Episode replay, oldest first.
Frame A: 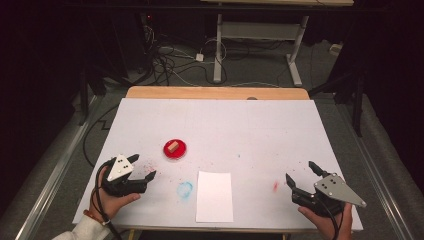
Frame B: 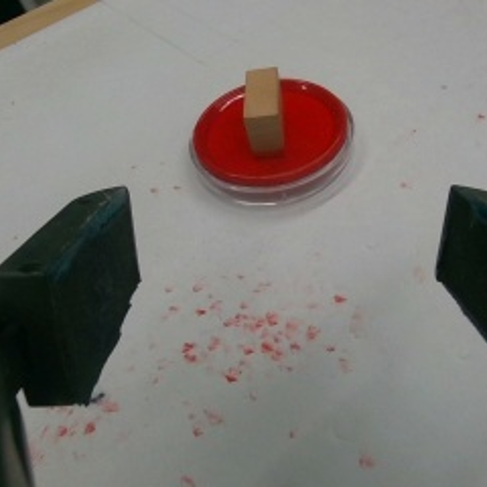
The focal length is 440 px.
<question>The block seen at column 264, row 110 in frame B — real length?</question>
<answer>About 3.9 cm.</answer>
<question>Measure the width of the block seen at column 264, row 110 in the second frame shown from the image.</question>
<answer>Probably around 1.6 cm.</answer>
